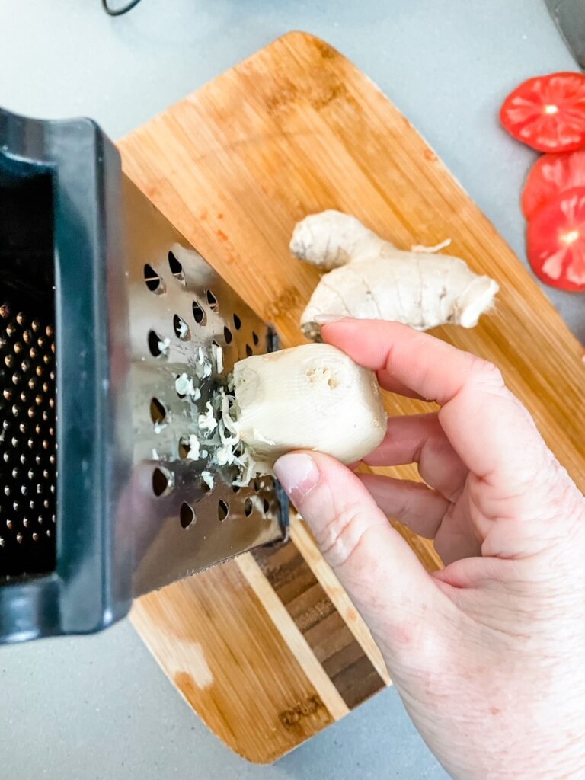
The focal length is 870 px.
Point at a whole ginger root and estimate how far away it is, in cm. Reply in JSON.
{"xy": [384, 278], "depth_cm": 39.8}
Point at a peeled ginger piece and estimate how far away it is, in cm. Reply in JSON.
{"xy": [306, 404], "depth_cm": 28.2}
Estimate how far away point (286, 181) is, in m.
0.436
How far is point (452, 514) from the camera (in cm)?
37.1
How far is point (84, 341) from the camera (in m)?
0.206
